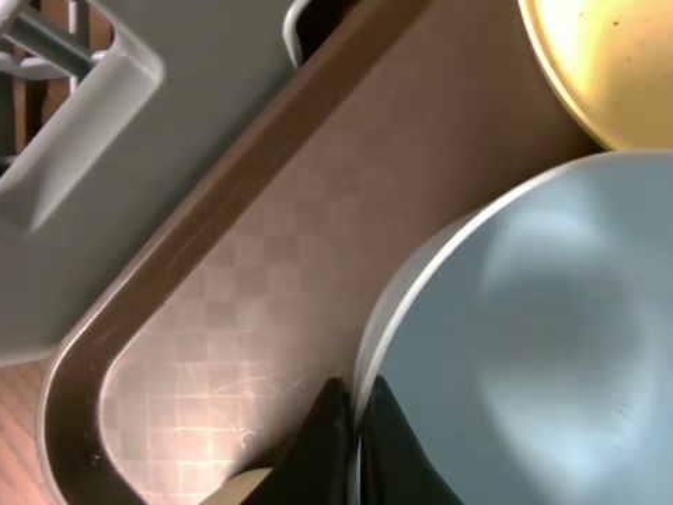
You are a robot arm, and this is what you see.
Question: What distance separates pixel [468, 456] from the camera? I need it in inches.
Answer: 4.8 inches

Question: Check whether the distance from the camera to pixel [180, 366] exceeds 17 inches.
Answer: No

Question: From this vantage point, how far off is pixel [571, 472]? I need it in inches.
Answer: 5.1 inches

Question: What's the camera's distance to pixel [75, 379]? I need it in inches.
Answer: 7.0 inches

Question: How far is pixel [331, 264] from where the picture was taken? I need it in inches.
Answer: 6.8 inches

